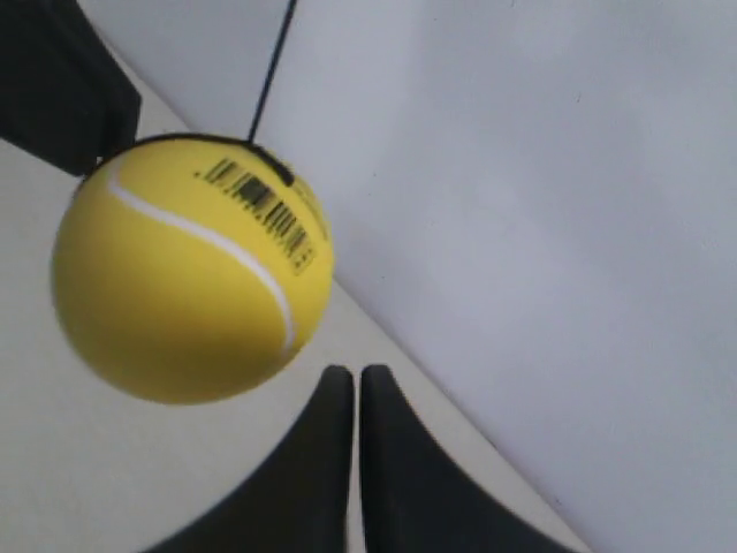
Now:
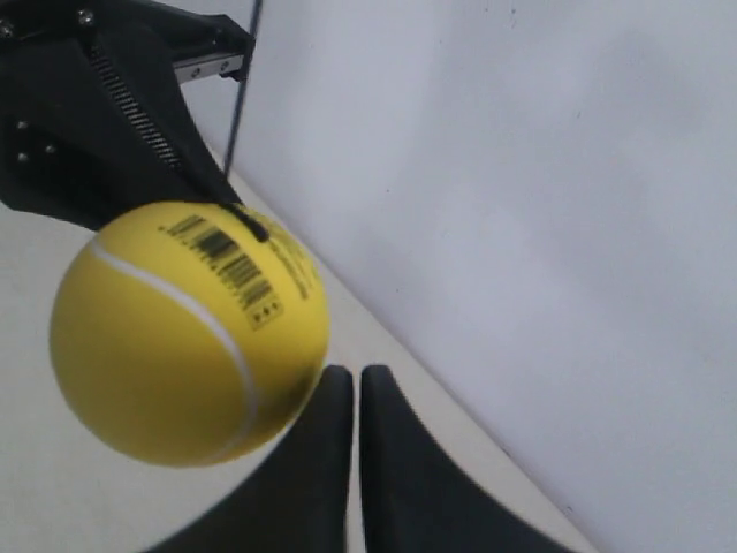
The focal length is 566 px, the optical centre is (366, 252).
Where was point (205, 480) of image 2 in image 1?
[185, 480]
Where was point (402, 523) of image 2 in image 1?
on the gripper
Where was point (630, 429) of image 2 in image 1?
[623, 423]
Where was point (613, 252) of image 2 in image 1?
[611, 243]
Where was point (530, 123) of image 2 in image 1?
[528, 107]
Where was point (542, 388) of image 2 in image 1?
[534, 381]
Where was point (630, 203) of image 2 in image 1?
[631, 192]
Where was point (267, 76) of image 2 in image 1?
[248, 52]
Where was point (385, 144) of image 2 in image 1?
[373, 126]
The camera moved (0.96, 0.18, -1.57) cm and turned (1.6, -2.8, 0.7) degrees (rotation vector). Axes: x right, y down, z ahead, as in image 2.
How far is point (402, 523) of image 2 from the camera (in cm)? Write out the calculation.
Same point in image 1: it moves with the camera, so can't triangulate
Depth: about 6.4 cm
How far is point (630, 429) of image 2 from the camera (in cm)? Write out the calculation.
Same point in image 1: (623, 423)
Lens distortion: small
Corrected for the turn = (623, 423) rotated by (-1.6, 2.8, -0.7) degrees = (662, 441)
Shift in x = 662 - 630 = 32 px
Pixels from centre = 662 - 366 = 296 px
Depth = (focal length * move right - pixels from centre * move ahead) / shift = (566 * 0.96 - 296 * (-1.57)) / 32 = (543.36 - (-464.72)) / 32 = 1008.08 / 32 = 31.5 cm
